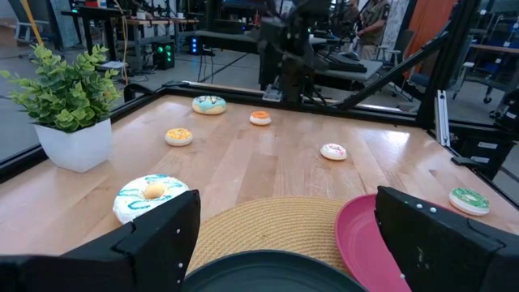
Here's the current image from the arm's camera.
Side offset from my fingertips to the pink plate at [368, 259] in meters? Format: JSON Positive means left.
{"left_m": -0.105}

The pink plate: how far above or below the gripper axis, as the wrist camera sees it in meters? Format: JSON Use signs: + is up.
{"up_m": -0.154}

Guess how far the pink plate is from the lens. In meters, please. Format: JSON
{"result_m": 0.283}

